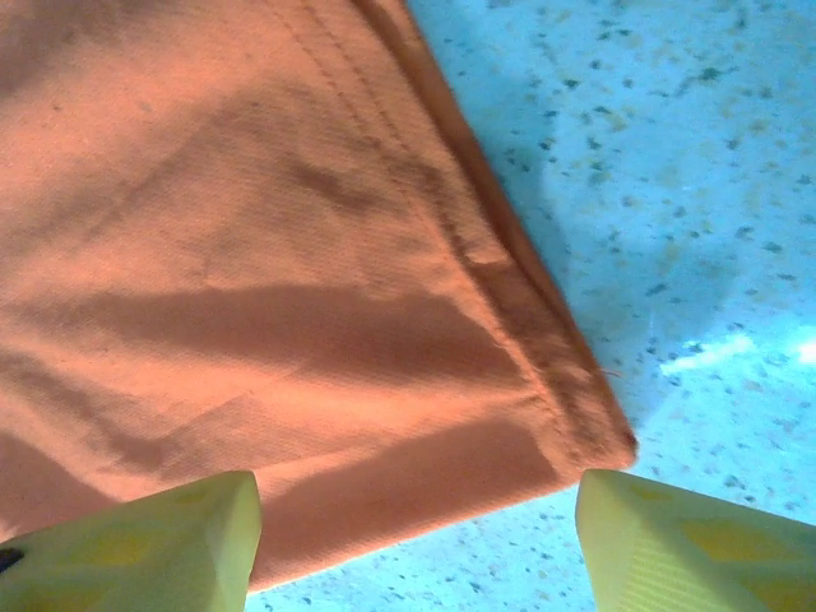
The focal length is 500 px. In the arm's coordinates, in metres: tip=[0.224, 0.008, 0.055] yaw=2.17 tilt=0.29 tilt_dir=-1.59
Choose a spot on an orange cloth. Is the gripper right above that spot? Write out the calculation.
Orange cloth: pixel (270, 268)
Spot straight below the gripper: (457, 389)
Offset right in the image ≈ -0.053 m
Offset up in the image ≈ 0.032 m
Image right, in the arm's axes = (cos(yaw), sin(yaw)) = (cos(2.17), sin(2.17)) = (-0.564, 0.826)
Image up, in the arm's axes = (-sin(yaw), cos(yaw)) = (-0.826, -0.564)
Move = offset right × image right + offset up × image up = -0.053 × (-0.564, 0.826) + 0.032 × (-0.826, -0.564) = (0.003, -0.062) m
New position = tip + move = (0.224, 0.008) + (0.003, -0.062) = (0.227, -0.054) m
Length of the move = √(0.003² + (-0.062)²) = 0.062 m
Lined up (within 0.02 m)? 0.062 ≥ 0.02, so no
